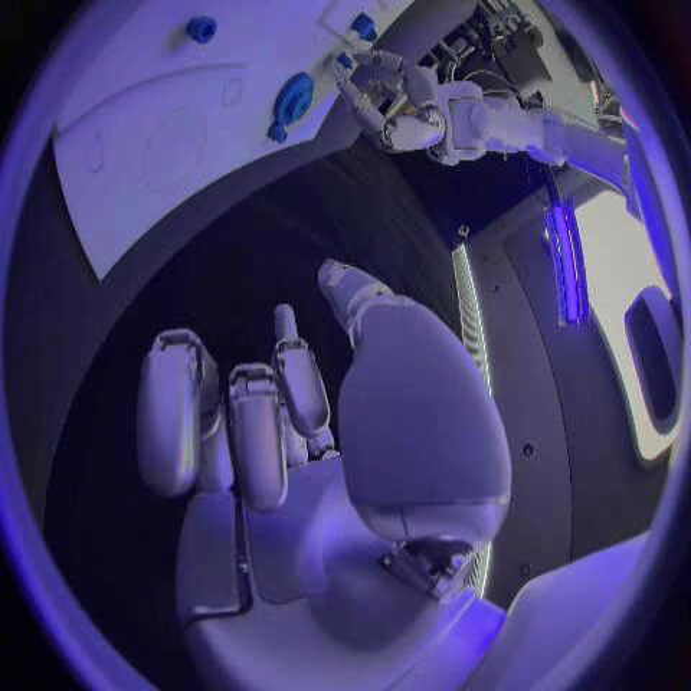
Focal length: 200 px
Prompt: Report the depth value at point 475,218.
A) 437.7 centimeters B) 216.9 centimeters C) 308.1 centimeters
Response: B) 216.9 centimeters

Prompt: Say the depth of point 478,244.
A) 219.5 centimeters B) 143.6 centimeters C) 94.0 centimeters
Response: A) 219.5 centimeters

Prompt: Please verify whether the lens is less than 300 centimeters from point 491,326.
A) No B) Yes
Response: B) Yes

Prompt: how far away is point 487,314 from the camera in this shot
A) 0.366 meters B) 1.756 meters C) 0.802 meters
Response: B) 1.756 meters

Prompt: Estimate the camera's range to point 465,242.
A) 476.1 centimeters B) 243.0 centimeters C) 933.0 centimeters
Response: B) 243.0 centimeters

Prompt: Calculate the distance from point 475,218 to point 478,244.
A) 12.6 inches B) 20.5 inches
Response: A) 12.6 inches

